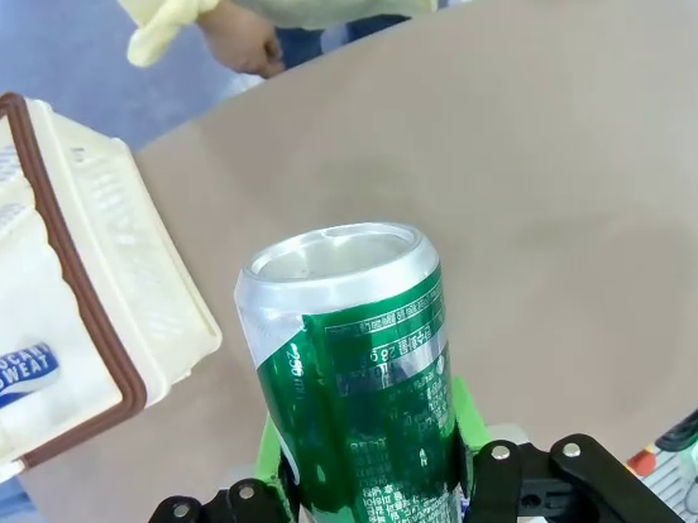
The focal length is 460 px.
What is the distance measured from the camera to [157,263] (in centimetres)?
39.9

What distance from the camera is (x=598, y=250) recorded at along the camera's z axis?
0.465 m

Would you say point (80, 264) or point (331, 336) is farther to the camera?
point (80, 264)

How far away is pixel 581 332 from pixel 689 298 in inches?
6.82

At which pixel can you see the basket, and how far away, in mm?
[138,248], 369 mm

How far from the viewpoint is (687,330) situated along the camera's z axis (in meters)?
0.467

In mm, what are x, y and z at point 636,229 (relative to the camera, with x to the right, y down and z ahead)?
(337, -38, 464)

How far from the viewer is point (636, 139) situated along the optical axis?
46.0 centimetres

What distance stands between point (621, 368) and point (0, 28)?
2.171 meters

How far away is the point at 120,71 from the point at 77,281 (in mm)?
1330

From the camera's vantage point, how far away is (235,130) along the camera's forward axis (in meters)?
0.461

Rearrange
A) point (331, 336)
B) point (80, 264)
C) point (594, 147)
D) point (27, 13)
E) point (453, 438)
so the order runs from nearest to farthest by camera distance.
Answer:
point (331, 336) → point (453, 438) → point (80, 264) → point (594, 147) → point (27, 13)

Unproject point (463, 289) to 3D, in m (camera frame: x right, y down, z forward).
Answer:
(0.119, 0.030, 0.466)

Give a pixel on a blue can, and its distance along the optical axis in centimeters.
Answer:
(9, 378), 36.6 centimeters

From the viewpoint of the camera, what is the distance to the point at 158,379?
11.08 inches

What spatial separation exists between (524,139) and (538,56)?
0.348ft

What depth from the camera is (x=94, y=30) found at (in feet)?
4.208

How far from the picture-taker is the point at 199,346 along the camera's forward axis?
41.5cm

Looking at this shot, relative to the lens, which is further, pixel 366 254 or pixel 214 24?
pixel 214 24
